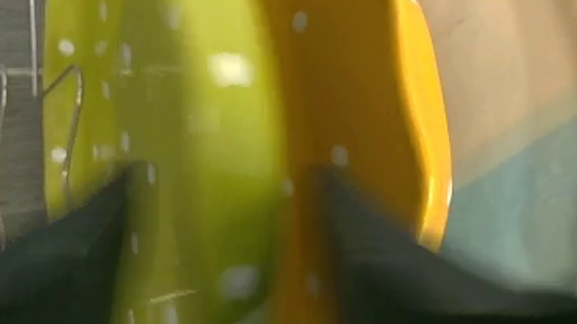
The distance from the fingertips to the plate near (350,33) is 51 millimetres.
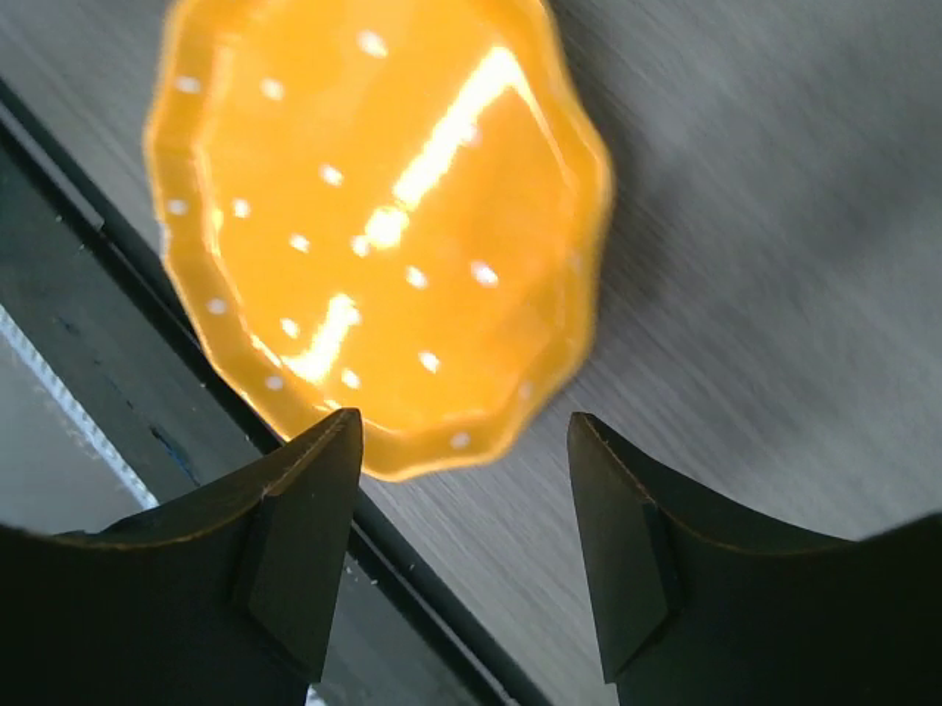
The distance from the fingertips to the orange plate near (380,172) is 100 millimetres.
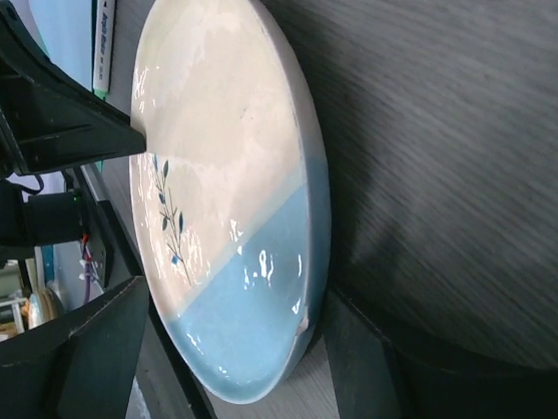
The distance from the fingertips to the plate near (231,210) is 48 millimetres.
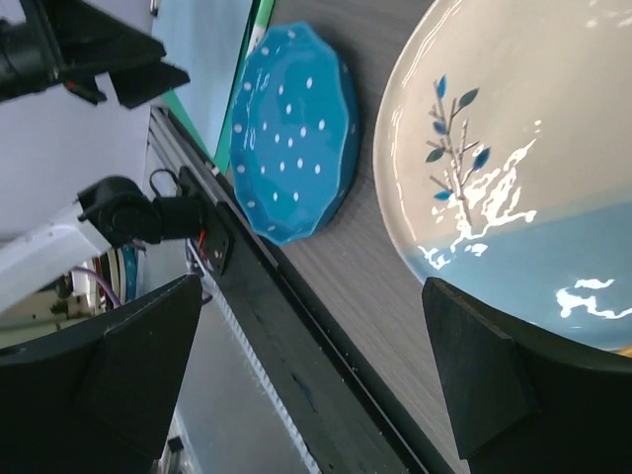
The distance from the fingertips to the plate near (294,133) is 236 millimetres.
